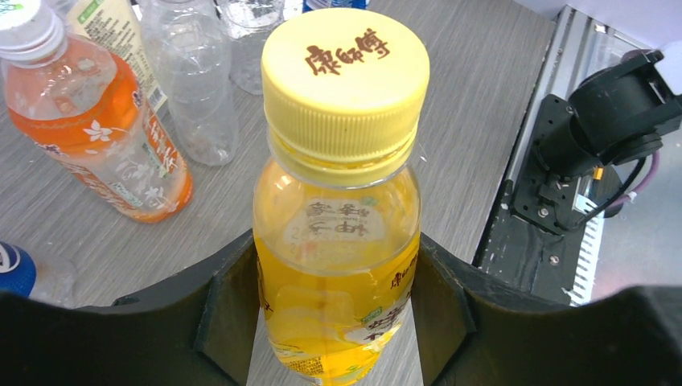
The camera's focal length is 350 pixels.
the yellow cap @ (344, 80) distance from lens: 5.6 cm
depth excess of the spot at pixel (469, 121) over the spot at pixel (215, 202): 9.4 cm
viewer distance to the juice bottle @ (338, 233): 8.6 cm
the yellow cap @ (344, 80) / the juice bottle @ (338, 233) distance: 4.2 cm
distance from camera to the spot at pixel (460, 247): 37.9 cm
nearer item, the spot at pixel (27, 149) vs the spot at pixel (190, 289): the spot at pixel (190, 289)
